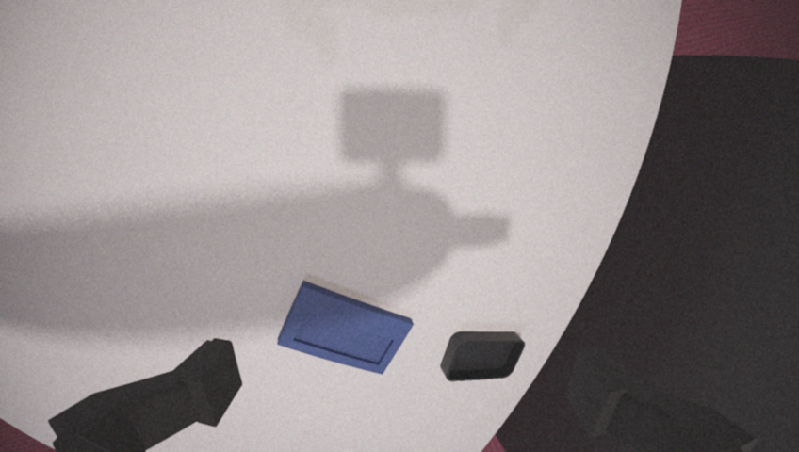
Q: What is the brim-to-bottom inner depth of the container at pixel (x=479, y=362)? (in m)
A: Roughly 0.013 m
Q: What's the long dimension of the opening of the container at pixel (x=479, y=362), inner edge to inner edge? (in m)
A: Roughly 0.071 m
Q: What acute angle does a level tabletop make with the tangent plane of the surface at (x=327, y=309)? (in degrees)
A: Roughly 0 degrees
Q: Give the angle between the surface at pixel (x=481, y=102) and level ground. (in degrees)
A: Roughly 0 degrees
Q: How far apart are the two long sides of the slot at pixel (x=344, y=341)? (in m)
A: Roughly 0.028 m
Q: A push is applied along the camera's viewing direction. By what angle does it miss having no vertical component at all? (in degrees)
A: Roughly 67 degrees
